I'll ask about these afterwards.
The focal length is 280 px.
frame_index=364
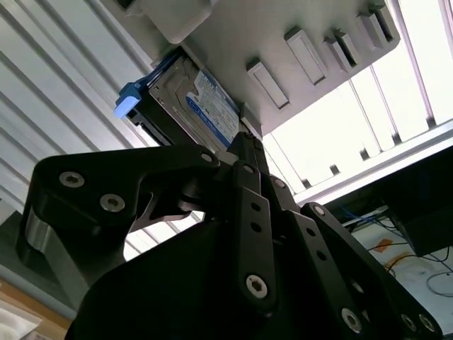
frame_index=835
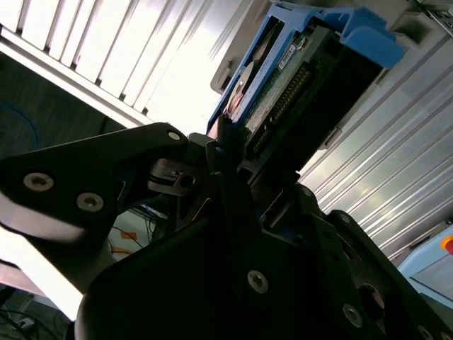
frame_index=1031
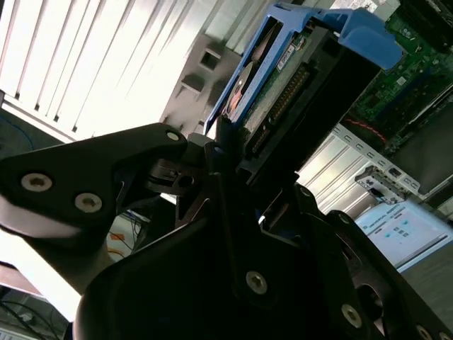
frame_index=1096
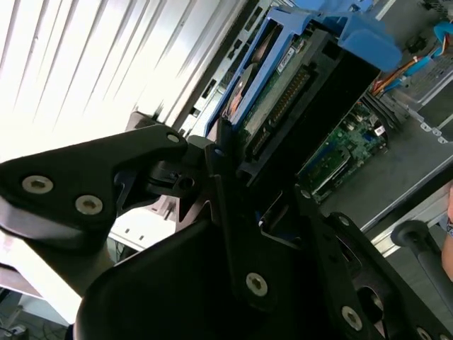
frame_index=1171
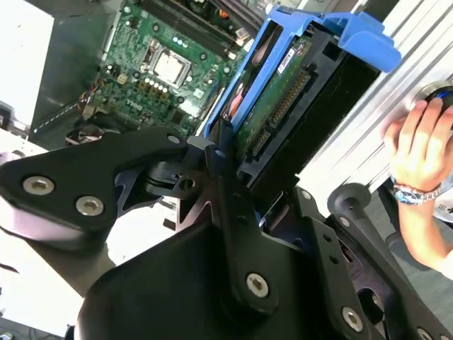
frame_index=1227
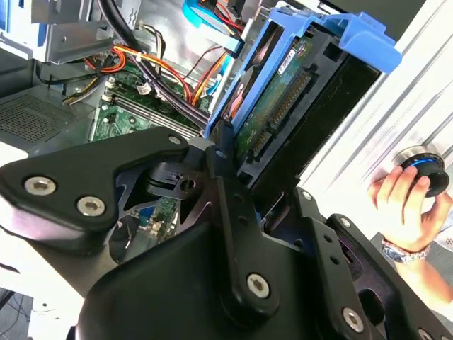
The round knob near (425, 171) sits 389 millimetres from the camera.
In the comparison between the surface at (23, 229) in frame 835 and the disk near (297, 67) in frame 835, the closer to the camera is the surface at (23, 229) in frame 835.
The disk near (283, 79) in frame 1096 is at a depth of 117 millimetres.
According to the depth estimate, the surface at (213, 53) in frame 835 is 390 millimetres from the camera.
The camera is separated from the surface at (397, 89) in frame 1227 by 382 millimetres.
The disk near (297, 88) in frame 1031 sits 113 millimetres from the camera.
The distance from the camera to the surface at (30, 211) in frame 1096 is 62 millimetres.
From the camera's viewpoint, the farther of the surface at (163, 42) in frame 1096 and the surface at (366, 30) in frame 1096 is the surface at (163, 42) in frame 1096.
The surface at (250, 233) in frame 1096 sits 81 millimetres from the camera.
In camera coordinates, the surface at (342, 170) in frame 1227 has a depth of 452 millimetres.
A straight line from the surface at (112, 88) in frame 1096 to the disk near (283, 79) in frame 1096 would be 479 millimetres long.
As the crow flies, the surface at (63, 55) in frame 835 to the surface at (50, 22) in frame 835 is 43 millimetres.
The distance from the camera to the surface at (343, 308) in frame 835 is 70 millimetres.
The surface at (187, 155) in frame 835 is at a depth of 115 millimetres.
